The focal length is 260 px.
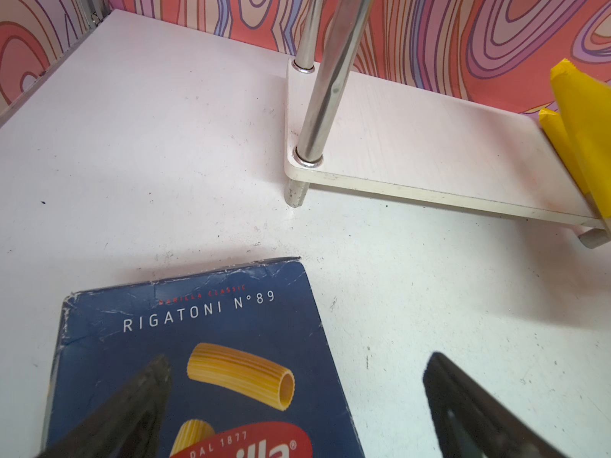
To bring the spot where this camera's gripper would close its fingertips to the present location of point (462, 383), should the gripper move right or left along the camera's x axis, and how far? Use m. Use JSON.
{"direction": "right", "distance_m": 0.051}

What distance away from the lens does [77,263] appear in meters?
0.21

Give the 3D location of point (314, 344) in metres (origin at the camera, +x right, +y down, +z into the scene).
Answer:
(0.005, 0.067, 0.162)

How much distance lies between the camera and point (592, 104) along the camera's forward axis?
0.26 m

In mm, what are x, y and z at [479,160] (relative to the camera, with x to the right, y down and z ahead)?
(214, -80, 325)

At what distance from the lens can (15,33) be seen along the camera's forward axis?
0.32 meters

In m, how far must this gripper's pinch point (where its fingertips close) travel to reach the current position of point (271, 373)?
0.06

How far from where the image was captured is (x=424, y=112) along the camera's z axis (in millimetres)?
354

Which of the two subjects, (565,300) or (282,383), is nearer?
(282,383)

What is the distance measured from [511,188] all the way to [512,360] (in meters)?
0.18

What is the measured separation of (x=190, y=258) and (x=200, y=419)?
13.6 centimetres

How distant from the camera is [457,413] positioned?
8.0cm

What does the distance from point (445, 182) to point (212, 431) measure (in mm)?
290

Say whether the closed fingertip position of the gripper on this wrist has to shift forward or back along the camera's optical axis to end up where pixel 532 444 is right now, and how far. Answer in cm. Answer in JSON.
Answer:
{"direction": "back", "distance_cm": 3.3}

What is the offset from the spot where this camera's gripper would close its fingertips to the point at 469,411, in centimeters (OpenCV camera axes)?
(5.0, -0.2, -2.1)

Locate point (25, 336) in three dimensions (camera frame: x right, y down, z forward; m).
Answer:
(-0.200, 0.071, 0.177)

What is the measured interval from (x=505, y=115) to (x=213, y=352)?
0.51 metres

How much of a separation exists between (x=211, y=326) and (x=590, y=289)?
0.48m

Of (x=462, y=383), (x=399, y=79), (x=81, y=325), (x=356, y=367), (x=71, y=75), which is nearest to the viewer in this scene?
(x=462, y=383)

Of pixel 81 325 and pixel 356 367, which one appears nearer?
pixel 81 325

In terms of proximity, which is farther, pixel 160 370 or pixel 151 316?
pixel 151 316

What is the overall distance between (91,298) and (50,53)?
45.8cm

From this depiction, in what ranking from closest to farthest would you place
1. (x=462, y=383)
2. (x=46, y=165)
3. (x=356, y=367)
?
(x=462, y=383) → (x=356, y=367) → (x=46, y=165)

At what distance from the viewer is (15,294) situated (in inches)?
7.34

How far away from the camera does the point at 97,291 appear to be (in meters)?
0.14

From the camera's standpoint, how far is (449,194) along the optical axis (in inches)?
10.87

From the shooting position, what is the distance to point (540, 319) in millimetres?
305
